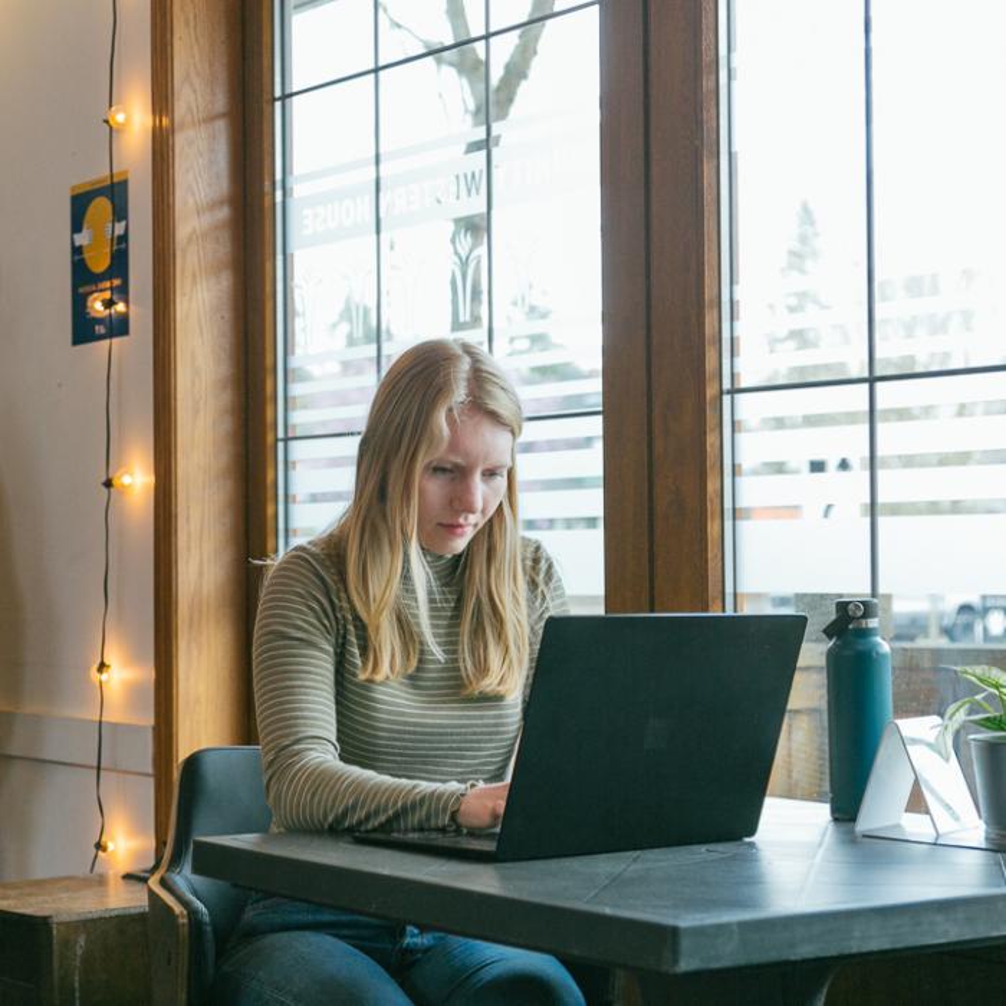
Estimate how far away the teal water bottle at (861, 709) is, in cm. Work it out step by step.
Edges: (848, 599), (855, 820)
Actual size ≈ 25.7 cm
Apparent size = √((855 - 848)² + (820 - 599)²) = 221 px
Focal length ≈ 2230 px
Distance from the camera = focal length × actual size / apparent size = 2230 × 25.7 / 221 = 259.3 cm
